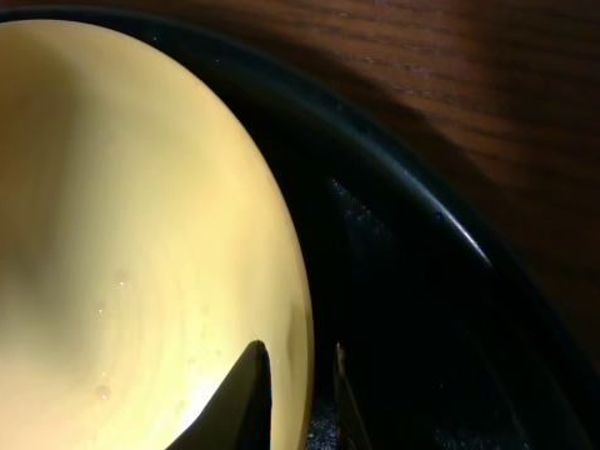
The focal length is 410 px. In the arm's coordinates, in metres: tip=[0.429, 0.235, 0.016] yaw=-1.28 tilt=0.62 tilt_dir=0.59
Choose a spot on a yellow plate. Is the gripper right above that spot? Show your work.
Yellow plate: at (118, 225)
Going straight down, the gripper lands at: (290, 369)
Error right in the picture: about -0.059 m
Error up in the picture: about 0.039 m
Picture right, in the arm's axes = (cos(yaw), sin(yaw)) = (cos(-1.28), sin(-1.28)) = (0.287, -0.958)
Picture up, in the arm's axes = (-sin(yaw), cos(yaw)) = (0.958, 0.287)
Move = error right * picture right + error up * picture up = -0.059 * (0.287, -0.958) + 0.039 * (0.958, 0.287) = (0.020, 0.068) m
Target = tip + move = (0.429, 0.235) + (0.020, 0.068) = (0.449, 0.303) m
Distance to move = sqrt(0.020^2 + 0.068^2) = 0.071 m
Lined up (within 0.02 m)? 0.071 >= 0.02, so no
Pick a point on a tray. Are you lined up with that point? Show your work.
Tray: at (430, 288)
Going straight down, the gripper lands at: (290, 369)
Error right in the picture: about 0.035 m
Error up in the picture: about 0.020 m
Picture right, in the arm's axes = (cos(yaw), sin(yaw)) = (cos(-1.28), sin(-1.28)) = (0.287, -0.958)
Picture up, in the arm's axes = (-sin(yaw), cos(yaw)) = (0.958, 0.287)
Move = error right * picture right + error up * picture up = 0.035 * (0.287, -0.958) + 0.020 * (0.958, 0.287) = (0.029, -0.028) m
Target = tip + move = (0.429, 0.235) + (0.029, -0.028) = (0.458, 0.207) m
Distance to move = sqrt(0.029^2 + (-0.028)^2) = 0.040 m
Lined up (within 0.02 m)? 0.040 >= 0.02, so no
